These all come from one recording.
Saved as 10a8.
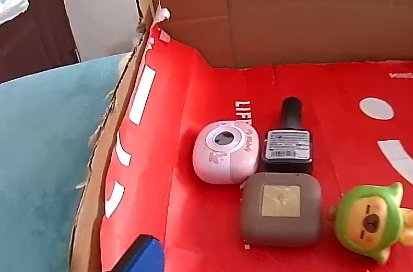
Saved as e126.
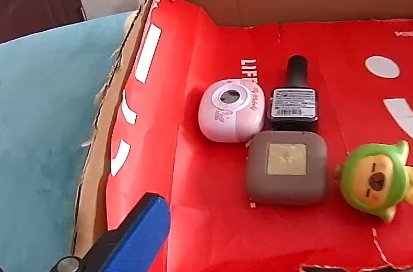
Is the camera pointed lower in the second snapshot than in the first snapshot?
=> yes
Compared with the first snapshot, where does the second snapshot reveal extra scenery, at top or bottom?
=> bottom
